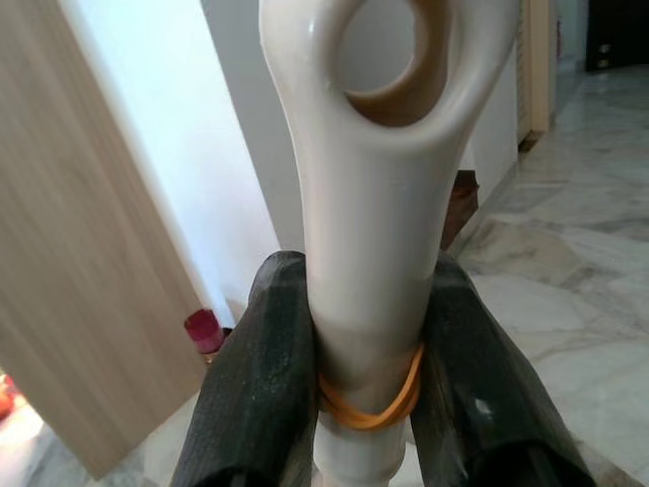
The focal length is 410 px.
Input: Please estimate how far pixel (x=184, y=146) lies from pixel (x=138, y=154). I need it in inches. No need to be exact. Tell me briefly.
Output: Looks like 8 inches.
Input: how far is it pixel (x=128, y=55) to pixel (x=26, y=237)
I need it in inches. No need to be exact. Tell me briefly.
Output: Somewhere around 17 inches.
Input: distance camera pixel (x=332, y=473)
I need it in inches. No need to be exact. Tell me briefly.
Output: It's 4 inches away.
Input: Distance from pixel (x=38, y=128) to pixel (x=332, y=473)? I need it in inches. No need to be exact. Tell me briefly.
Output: Somewhere around 40 inches.
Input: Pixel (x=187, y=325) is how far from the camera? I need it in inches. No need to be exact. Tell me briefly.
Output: Looks like 40 inches.
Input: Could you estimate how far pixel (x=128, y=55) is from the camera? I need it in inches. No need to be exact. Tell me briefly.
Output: Pixel (x=128, y=55) sits about 33 inches away.
